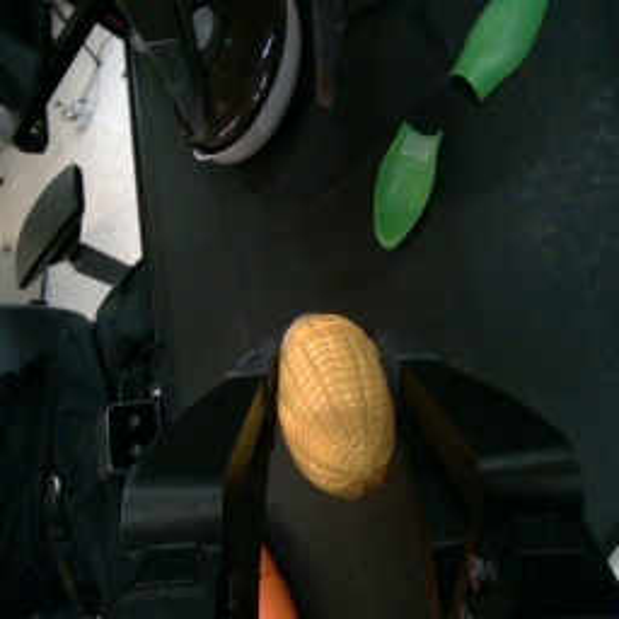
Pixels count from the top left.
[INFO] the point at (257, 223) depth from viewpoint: 29.3 centimeters.
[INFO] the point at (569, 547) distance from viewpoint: 6.9 centimeters.
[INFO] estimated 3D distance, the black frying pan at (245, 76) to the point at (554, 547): 25.3 centimeters.
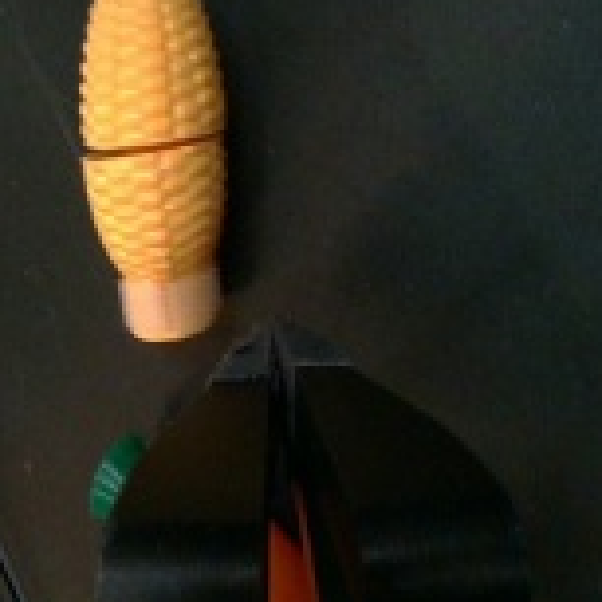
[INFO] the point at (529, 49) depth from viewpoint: 14.2 centimeters.
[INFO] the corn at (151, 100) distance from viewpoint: 13.6 centimeters.
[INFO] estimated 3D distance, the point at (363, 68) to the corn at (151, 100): 5.4 centimeters.
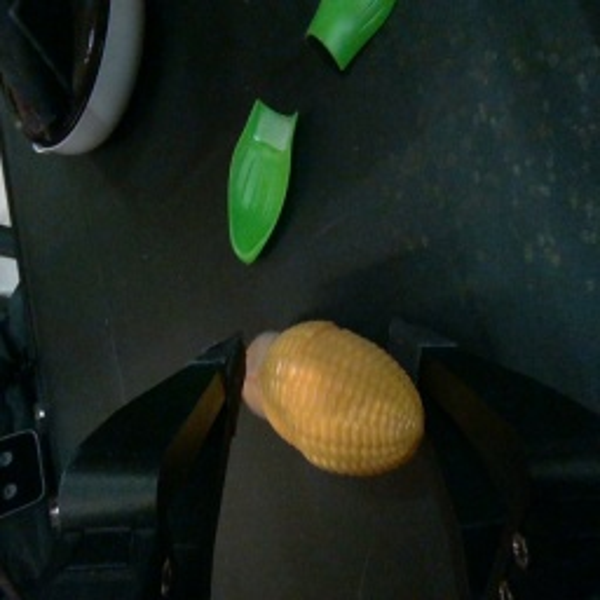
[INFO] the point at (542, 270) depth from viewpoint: 11.7 centimeters.
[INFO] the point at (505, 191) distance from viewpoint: 12.3 centimeters.
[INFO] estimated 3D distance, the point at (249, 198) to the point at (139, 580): 12.2 centimeters.
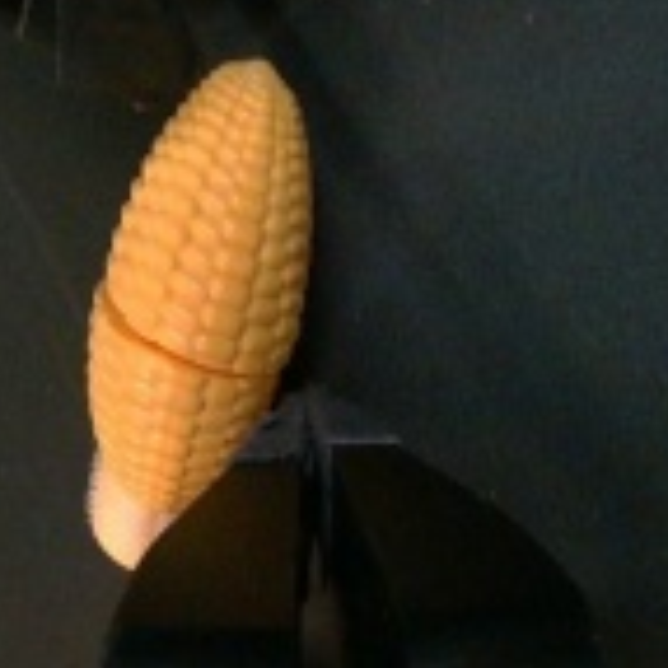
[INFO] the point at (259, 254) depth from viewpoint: 12.4 centimeters.
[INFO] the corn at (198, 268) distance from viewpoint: 12.1 centimeters.
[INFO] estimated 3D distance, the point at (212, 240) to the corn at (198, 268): 0.4 centimeters.
